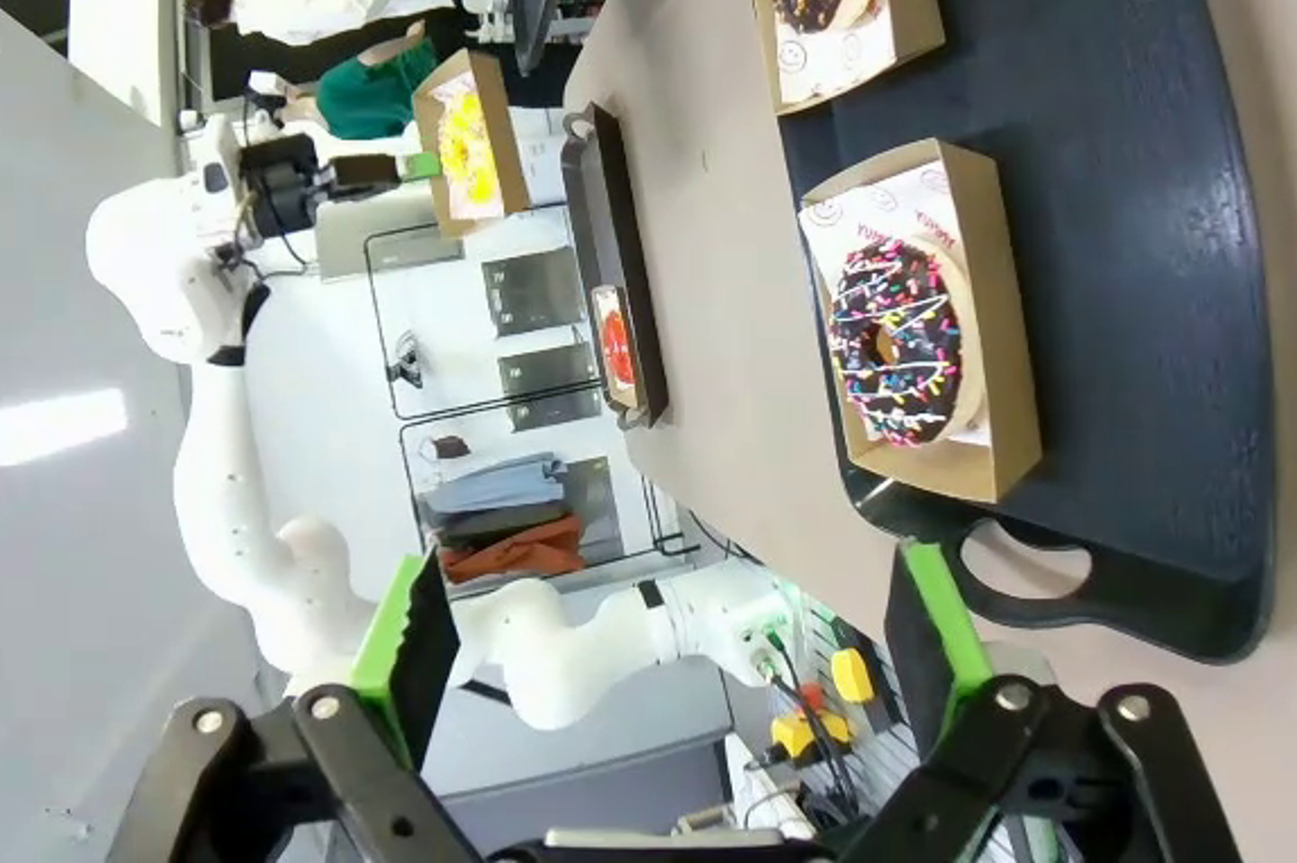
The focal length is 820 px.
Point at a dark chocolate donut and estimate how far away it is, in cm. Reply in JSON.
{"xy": [891, 297], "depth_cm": 34.1}
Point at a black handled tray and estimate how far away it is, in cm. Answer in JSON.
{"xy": [1078, 71], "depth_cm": 25.2}
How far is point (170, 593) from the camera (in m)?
3.05
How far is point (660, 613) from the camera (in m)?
1.04
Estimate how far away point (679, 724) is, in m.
4.55
